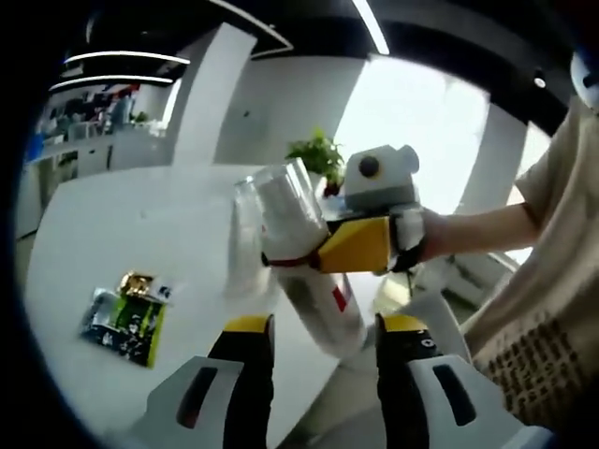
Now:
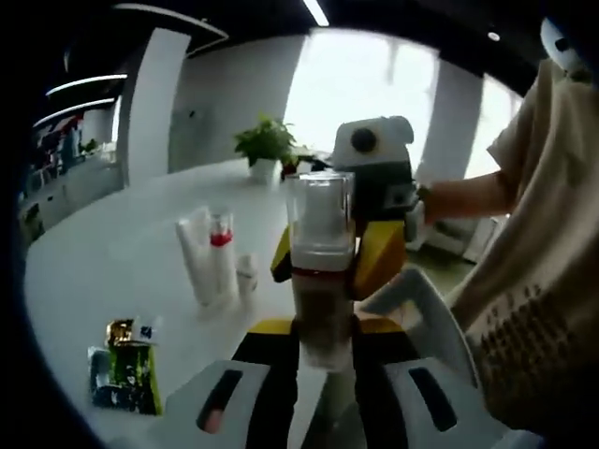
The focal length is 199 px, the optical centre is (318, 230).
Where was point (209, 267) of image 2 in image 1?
[249, 249]
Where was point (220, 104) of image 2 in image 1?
[276, 110]
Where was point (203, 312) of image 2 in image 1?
[231, 290]
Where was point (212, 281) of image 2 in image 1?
[249, 263]
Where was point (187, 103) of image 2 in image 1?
[244, 102]
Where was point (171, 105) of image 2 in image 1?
[229, 100]
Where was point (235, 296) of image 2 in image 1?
[263, 285]
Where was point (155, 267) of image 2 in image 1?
[191, 240]
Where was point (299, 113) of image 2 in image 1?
[351, 133]
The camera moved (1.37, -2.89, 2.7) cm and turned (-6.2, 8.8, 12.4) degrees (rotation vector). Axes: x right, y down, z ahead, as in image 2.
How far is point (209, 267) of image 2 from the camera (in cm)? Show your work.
Match in image 1: (249, 249)
Lens distortion: too large to triangulate
Depth ≈ 25.9 cm
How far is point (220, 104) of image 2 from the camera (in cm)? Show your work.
Match in image 1: (276, 110)
Lens distortion: too large to triangulate
Depth ≈ 211.6 cm
